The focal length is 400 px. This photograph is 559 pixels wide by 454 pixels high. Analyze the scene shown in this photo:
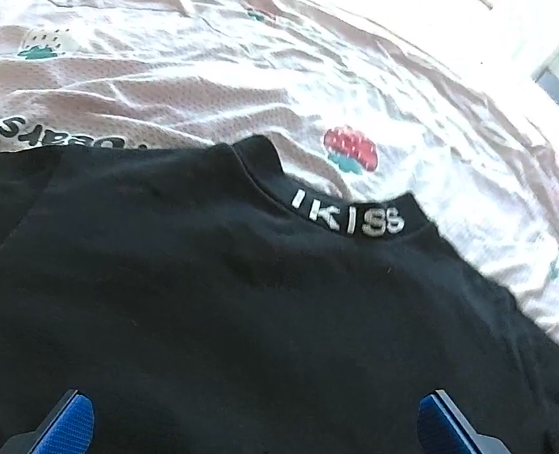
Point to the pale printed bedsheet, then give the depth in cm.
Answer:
[189,36], 37.6 cm

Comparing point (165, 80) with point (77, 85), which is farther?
point (165, 80)

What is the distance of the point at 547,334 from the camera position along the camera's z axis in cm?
31.7

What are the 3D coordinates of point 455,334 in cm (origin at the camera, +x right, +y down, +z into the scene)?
(12.3, 7.0, 25.0)

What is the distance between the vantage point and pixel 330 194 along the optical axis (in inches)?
11.99

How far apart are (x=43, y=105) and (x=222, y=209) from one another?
14.7 cm

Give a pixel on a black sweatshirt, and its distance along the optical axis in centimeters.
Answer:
(228, 341), 18.3 centimeters

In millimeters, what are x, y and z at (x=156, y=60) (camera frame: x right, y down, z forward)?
(-105, -153, 324)

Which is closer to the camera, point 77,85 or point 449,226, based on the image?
point 77,85

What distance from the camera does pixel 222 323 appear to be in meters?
0.187

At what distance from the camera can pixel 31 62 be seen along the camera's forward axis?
0.829 ft

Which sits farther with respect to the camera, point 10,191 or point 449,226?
point 449,226

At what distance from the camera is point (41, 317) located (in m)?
0.146

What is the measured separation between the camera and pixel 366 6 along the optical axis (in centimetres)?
86.0

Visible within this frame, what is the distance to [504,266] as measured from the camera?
1.181ft

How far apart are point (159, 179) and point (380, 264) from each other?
5.93 inches

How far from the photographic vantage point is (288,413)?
0.172 meters

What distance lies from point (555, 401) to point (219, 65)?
1.412 feet

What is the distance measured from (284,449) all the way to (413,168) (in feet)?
1.009
